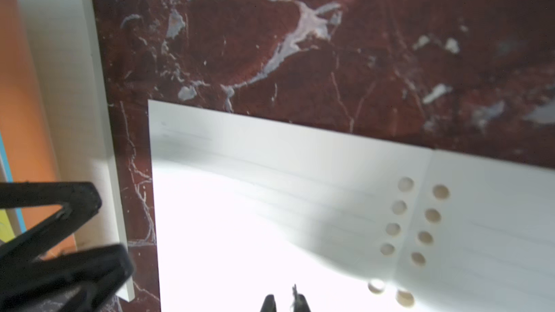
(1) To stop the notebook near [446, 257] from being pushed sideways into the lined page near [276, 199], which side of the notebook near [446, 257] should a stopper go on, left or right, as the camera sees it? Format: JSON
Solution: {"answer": "left"}
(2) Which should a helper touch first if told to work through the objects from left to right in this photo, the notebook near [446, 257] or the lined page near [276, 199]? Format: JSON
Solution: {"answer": "the lined page"}
